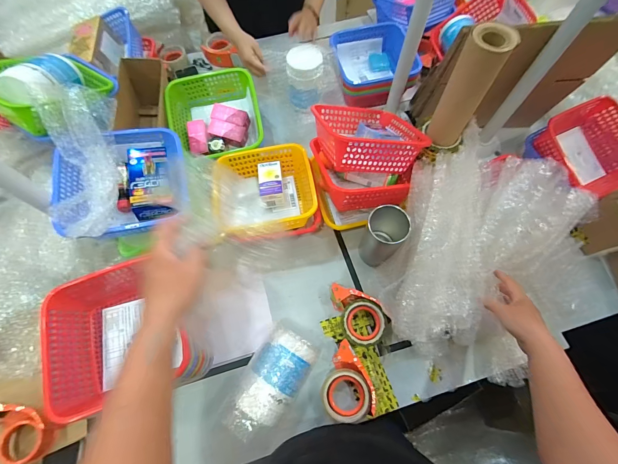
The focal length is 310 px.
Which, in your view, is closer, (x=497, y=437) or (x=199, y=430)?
(x=199, y=430)

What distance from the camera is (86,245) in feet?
2.181

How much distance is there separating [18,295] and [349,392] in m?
0.721

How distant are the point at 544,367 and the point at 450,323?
0.528ft

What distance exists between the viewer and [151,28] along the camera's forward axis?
3.413 feet

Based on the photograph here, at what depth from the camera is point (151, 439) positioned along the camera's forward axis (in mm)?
308

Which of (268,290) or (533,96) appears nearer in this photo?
(268,290)

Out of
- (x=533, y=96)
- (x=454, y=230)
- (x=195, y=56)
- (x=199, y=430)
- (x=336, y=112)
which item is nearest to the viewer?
(x=454, y=230)

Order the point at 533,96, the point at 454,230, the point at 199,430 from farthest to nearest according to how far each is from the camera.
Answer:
1. the point at 533,96
2. the point at 199,430
3. the point at 454,230

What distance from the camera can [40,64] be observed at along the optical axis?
69.5 cm

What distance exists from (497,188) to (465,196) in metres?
0.068

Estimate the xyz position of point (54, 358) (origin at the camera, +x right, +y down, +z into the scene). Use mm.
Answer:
(-421, 208, 505)

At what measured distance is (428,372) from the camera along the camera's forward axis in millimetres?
657

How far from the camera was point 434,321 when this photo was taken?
1.871 feet

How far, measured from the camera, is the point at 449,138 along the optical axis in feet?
2.147

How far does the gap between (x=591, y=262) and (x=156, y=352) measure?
90.7cm

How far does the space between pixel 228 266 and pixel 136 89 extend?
58.7cm

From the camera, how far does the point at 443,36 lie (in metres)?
0.918

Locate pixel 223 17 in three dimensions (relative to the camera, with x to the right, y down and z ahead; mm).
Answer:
(-245, -614, 878)

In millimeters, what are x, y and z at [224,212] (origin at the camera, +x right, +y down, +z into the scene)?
(-203, -46, 735)

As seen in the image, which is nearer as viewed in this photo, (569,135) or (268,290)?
(268,290)

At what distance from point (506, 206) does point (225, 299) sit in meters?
0.613

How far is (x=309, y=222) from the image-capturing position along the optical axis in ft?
2.475
